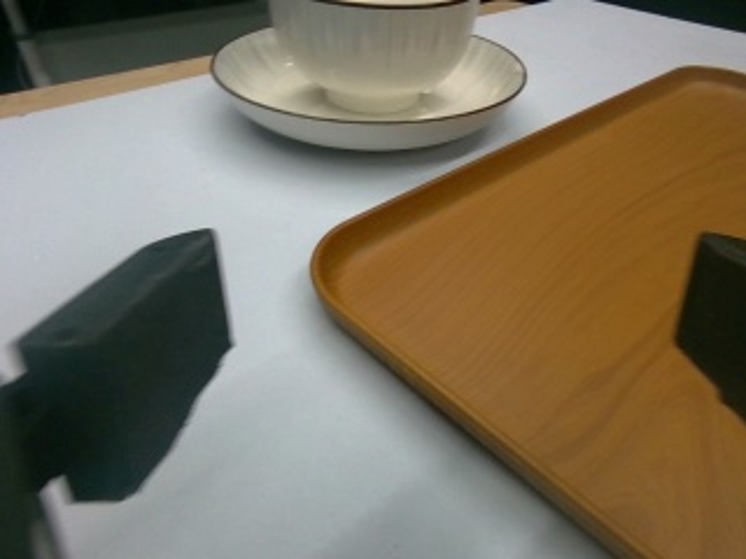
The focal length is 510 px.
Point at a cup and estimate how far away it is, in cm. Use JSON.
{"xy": [374, 50], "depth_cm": 24.1}
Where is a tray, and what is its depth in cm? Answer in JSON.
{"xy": [504, 278], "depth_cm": 19.3}
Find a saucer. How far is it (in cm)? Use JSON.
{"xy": [448, 98], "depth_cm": 32.1}
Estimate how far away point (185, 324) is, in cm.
7.4
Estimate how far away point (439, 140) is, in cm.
25.4
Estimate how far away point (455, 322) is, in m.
0.17
